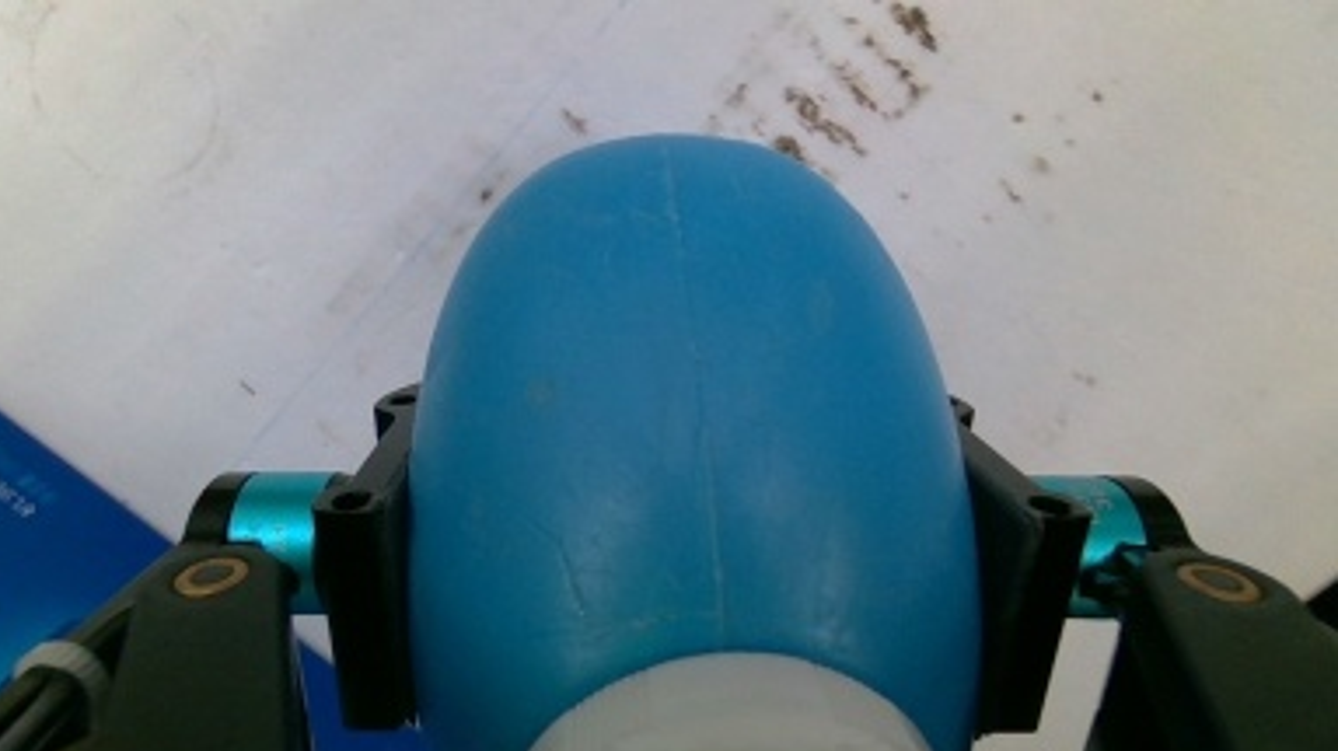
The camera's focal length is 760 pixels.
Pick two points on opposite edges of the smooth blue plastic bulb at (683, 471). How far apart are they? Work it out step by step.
True size ≈ 5.9 cm
Opposite edges: (413, 504), (954, 439)
Apparent size = √((954 − 413)² + (504 − 439)²) = 545 px
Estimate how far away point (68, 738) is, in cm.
6.6
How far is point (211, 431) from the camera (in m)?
0.23
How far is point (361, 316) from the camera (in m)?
0.22
